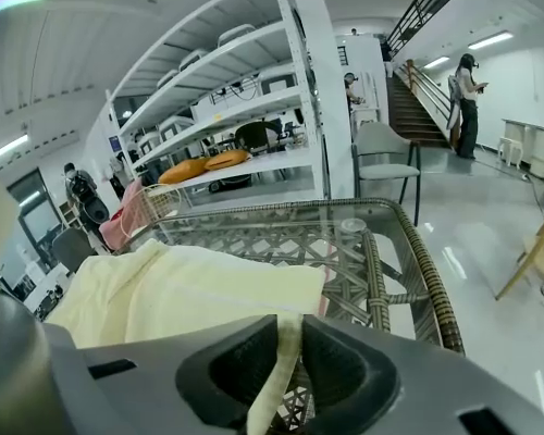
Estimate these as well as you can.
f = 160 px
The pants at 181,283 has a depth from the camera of 15.8 centimetres.
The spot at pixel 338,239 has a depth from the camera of 18.4 centimetres.
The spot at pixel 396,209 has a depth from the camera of 19.4 centimetres.
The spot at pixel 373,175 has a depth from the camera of 102.3 centimetres.
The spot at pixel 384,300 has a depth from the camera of 10.1 centimetres.
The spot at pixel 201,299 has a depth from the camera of 13.6 centimetres.
